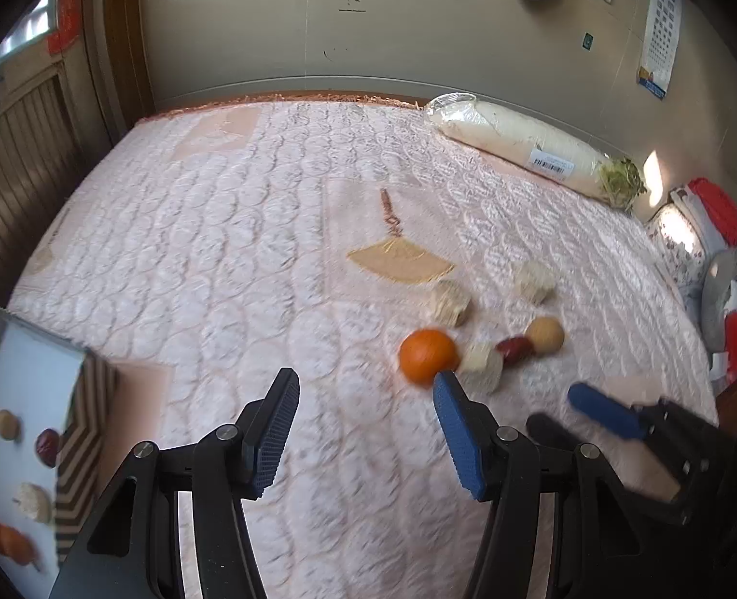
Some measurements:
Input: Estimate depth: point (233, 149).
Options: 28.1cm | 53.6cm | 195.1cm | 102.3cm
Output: 28.1cm
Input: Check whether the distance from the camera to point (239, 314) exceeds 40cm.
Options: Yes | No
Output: No
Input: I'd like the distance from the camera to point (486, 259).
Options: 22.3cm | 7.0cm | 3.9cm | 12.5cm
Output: 22.3cm
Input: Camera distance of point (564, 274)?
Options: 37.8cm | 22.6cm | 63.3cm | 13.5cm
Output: 22.6cm
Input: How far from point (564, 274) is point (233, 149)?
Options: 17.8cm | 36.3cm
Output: 36.3cm
